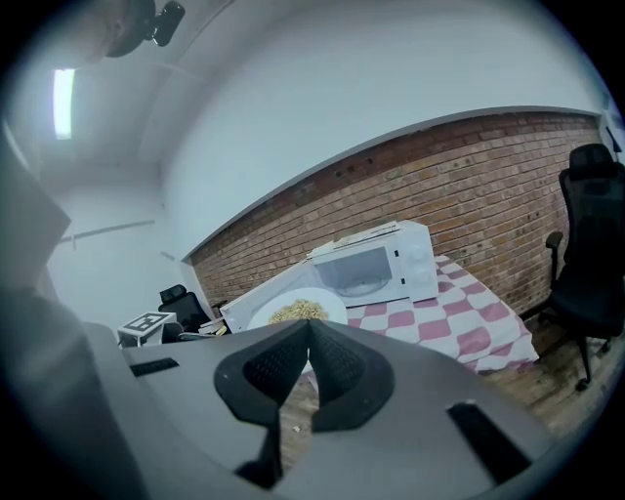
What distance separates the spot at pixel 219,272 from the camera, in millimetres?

1561 millimeters

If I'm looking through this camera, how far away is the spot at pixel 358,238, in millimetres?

525 millimeters

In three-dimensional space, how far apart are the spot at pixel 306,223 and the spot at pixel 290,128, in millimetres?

587 millimeters

